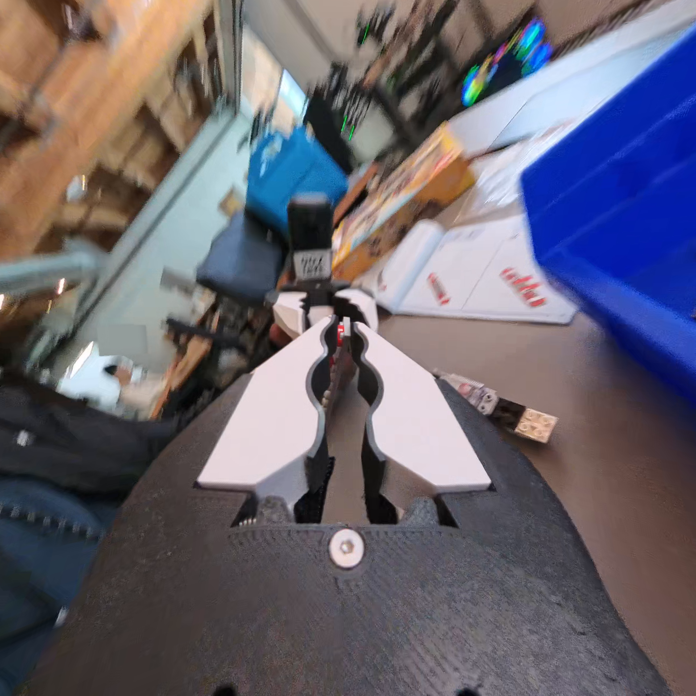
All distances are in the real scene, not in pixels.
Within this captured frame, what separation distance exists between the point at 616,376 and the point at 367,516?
0.627 feet

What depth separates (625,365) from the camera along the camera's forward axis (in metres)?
0.164

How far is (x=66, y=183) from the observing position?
3.598 metres

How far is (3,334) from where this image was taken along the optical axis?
480.1cm

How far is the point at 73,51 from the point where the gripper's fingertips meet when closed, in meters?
5.386

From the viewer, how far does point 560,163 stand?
0.153 m

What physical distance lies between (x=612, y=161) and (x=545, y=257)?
5.2 centimetres

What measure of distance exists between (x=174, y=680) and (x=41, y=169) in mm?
5452

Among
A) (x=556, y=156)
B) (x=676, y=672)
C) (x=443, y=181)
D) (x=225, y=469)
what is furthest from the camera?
(x=443, y=181)

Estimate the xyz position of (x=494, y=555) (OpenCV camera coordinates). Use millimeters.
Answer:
(25, 36, 51)

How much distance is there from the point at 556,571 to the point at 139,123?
22.364 feet

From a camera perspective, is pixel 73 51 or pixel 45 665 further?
pixel 73 51

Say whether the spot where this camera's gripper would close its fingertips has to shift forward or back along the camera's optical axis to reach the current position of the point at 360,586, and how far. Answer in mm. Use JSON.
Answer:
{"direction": "back", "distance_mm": 107}

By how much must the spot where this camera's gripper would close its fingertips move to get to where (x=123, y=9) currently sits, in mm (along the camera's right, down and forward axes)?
(-2490, -3733, 3081)

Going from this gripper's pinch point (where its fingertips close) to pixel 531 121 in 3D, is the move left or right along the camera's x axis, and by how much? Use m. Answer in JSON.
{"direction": "right", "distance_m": 0.248}

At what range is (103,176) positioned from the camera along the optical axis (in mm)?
4823

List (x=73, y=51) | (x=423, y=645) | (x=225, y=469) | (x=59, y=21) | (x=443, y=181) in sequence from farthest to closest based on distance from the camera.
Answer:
1. (x=73, y=51)
2. (x=59, y=21)
3. (x=443, y=181)
4. (x=225, y=469)
5. (x=423, y=645)

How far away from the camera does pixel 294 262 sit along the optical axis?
315 millimetres

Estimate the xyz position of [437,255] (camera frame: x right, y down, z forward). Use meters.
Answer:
(0.113, -0.118, 0.370)

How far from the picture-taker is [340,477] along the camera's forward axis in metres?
0.276

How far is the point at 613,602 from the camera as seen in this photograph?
4.75 inches

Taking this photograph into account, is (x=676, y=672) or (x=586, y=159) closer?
(x=676, y=672)

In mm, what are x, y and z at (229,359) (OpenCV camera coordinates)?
(-1225, 118, 3012)

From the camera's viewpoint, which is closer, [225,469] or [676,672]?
[225,469]

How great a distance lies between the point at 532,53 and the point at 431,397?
2760mm

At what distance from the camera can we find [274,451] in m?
0.071

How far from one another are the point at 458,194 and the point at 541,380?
13.19 inches
